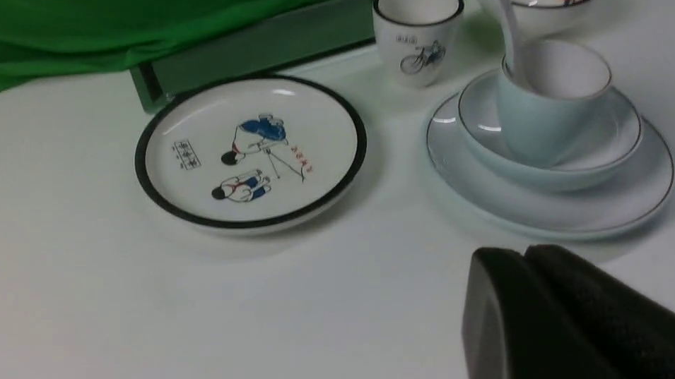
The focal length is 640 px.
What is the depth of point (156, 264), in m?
0.46
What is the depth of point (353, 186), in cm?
50.6
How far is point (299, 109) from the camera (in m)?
0.57
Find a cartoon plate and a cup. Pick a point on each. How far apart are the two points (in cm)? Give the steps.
Cartoon plate: pixel (253, 147), depth ≈ 54.3 cm
Cup: pixel (419, 7), depth ≈ 58.3 cm
Difference in the image plane ≈ 19.7 cm
Depth difference = 58.3 - 54.3 = 4.0 cm
Distance = √(difference in the image plane² + depth difference²) = √(19.7² + 4.0²) = 20.1 cm
